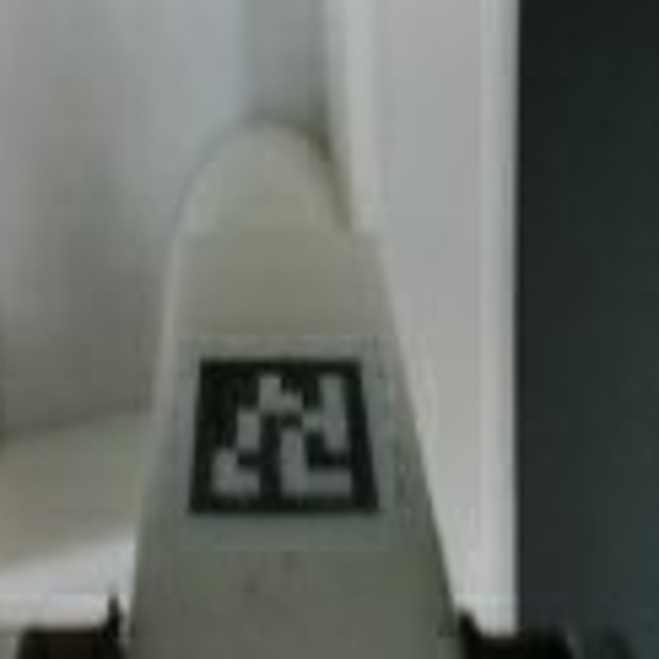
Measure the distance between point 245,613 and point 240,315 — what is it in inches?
0.96

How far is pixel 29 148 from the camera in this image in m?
0.146

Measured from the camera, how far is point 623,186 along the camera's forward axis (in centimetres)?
16.8

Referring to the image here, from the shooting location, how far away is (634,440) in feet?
0.597

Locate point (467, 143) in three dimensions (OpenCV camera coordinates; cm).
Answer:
(2.1, -1.6, 13.1)

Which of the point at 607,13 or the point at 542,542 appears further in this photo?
the point at 542,542

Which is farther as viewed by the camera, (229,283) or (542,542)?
(542,542)

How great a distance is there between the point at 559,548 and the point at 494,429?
0.165ft

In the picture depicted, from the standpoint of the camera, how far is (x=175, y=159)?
151 millimetres

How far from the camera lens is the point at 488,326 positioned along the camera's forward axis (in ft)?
0.453

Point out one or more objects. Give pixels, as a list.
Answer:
- bar (278,402)

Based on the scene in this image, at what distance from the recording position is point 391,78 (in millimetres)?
127

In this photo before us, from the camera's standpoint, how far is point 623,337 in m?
0.176

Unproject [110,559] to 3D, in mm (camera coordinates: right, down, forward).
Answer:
(-36, 21, 138)

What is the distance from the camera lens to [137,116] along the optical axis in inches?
5.81

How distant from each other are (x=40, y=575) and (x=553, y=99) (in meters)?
0.103

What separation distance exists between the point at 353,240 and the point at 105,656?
2.32 inches

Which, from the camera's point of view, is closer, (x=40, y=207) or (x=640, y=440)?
(x=40, y=207)
